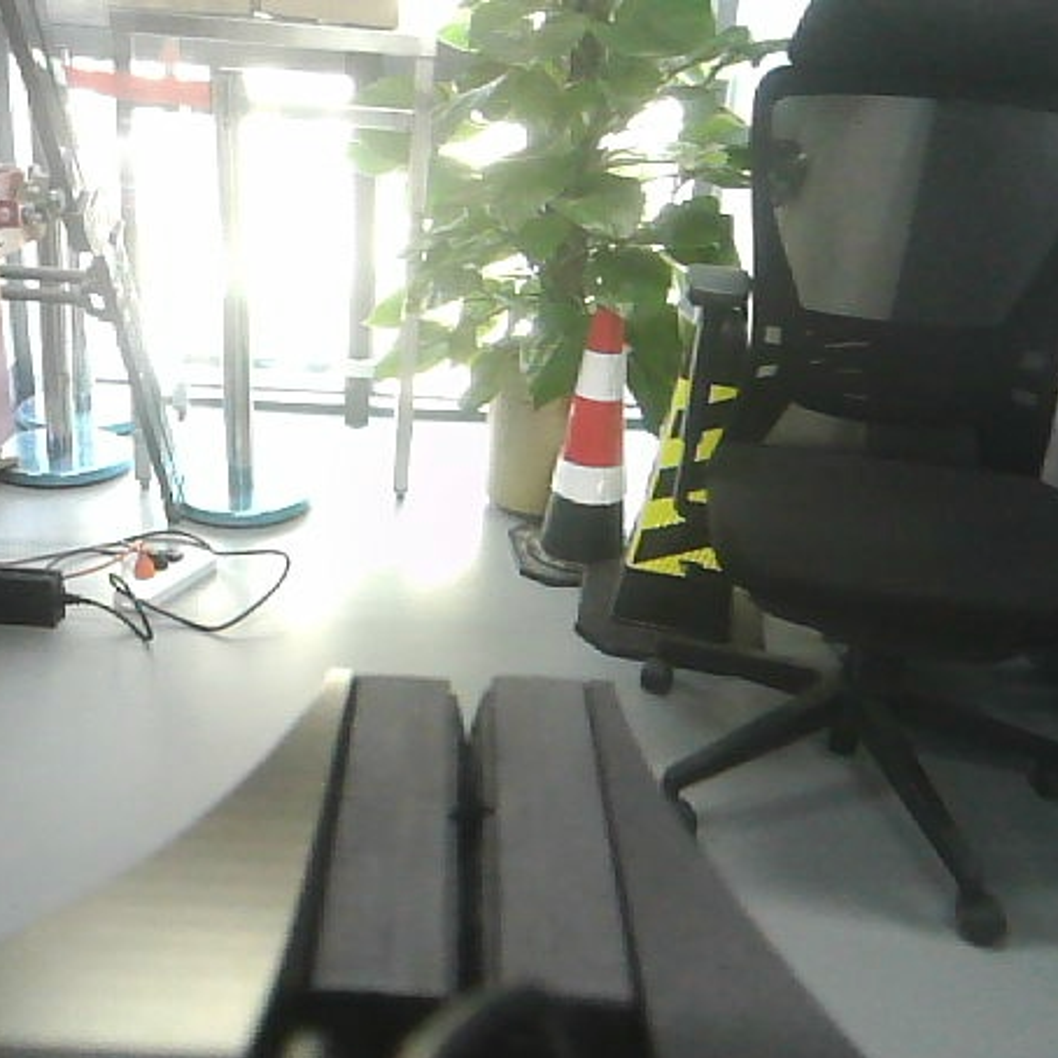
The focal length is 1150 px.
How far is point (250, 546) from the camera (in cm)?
222.2
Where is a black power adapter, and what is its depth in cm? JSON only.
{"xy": [1, 595], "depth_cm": 188.5}
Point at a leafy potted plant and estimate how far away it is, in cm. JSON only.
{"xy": [581, 220], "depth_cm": 193.5}
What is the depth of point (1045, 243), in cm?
155.4
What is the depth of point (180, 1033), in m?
0.063
